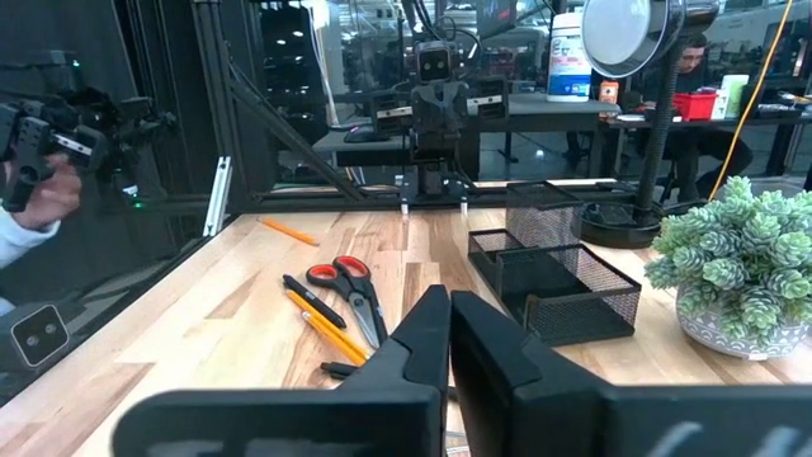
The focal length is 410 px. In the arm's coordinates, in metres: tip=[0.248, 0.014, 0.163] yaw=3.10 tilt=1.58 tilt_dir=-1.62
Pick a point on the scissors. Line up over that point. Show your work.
Scissors: at (355, 286)
Going straight down, the gripper lands: below the picture
Error right in the picture ≈ -0.084 m
Error up in the picture ≈ 0.331 m
Picture right, in the arm's axes = (cos(yaw), sin(yaw)) = (cos(3.10), sin(3.10)) = (-0.999, 0.042)
Picture up, in the arm's axes = (-sin(yaw), cos(yaw)) = (-0.042, -0.999)
Move = error right × picture right + error up × picture up = -0.084 × (-0.999, 0.042) + 0.331 × (-0.042, -0.999) = (0.070, -0.334) m
Target = tip + move = (0.248, 0.014) + (0.070, -0.334) = (0.318, -0.320) m
Length of the move = √(0.070² + (-0.334)²) = 0.341 m
Lined up to begin with (within 0.02 m)? 0.341 ≥ 0.02, so no
